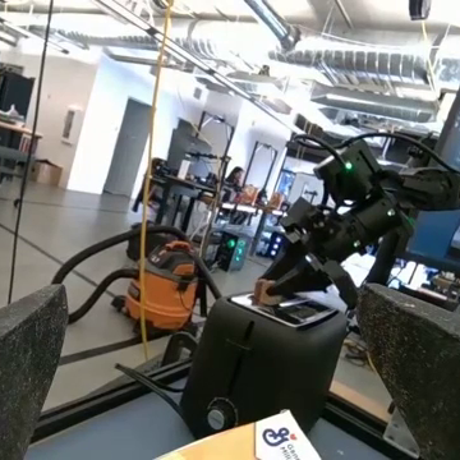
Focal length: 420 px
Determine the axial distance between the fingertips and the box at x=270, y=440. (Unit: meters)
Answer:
about 0.108m
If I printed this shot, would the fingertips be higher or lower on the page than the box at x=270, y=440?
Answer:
higher
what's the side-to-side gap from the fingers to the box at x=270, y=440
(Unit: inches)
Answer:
right: 2.0in
